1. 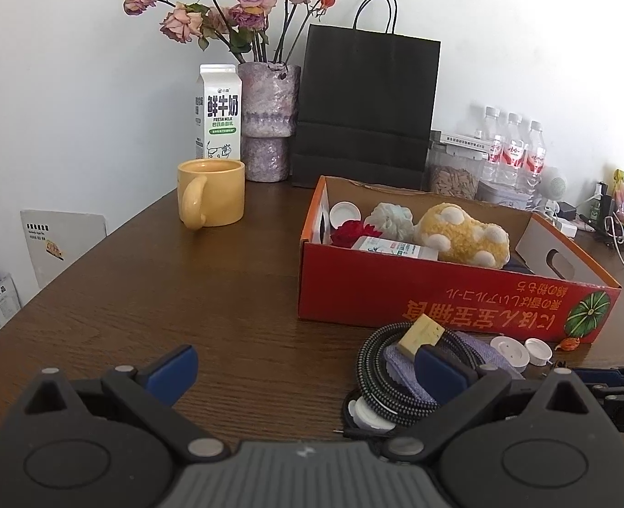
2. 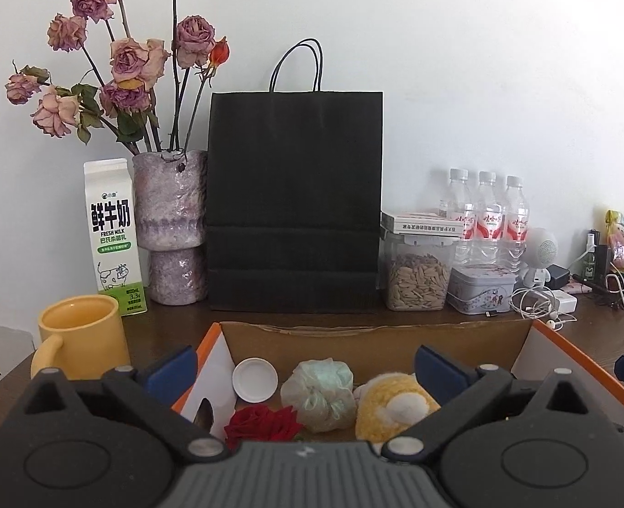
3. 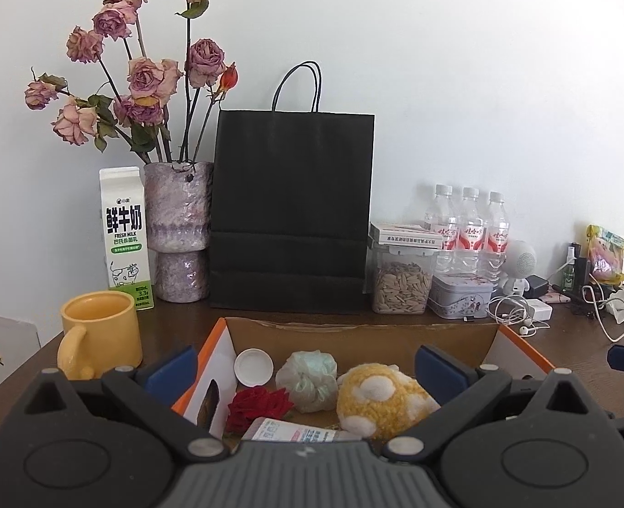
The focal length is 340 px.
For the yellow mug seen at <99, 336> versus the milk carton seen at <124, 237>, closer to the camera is the yellow mug.
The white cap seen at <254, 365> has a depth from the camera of 34 cm.
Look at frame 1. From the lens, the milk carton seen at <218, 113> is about 56 cm away.
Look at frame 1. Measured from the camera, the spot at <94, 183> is 81 cm away.
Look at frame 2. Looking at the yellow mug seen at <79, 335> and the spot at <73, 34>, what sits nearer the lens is the yellow mug seen at <79, 335>.
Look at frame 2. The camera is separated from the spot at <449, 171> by 58 cm.
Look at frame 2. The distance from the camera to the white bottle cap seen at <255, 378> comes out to 29 cm.
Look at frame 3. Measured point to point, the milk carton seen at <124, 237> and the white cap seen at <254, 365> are 30 cm apart.
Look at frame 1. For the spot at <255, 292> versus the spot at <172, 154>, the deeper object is the spot at <172, 154>.
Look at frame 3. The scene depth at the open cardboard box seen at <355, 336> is 36 cm.
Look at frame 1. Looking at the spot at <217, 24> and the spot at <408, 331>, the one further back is the spot at <217, 24>.
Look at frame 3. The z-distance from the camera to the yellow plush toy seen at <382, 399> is 23 cm.
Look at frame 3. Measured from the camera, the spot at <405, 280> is 55 cm away.
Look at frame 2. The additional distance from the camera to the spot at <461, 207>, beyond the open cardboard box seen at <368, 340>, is 26 cm.
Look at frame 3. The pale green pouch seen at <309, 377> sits 30 cm from the camera.
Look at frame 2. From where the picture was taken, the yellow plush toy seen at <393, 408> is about 18 cm away.
